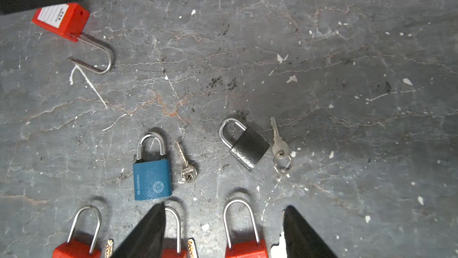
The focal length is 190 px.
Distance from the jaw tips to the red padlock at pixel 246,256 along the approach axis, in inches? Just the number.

1.3

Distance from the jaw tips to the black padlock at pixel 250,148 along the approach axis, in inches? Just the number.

3.5

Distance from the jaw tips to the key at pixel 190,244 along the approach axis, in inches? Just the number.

2.1

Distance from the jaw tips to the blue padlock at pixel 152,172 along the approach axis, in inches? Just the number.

3.3

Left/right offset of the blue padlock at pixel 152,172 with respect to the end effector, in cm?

7.0 to the left

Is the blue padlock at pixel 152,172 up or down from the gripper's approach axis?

down

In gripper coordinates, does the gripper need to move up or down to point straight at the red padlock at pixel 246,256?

down

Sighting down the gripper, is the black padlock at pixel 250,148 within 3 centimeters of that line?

No

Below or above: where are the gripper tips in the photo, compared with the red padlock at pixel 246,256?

Above

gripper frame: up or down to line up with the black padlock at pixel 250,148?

down

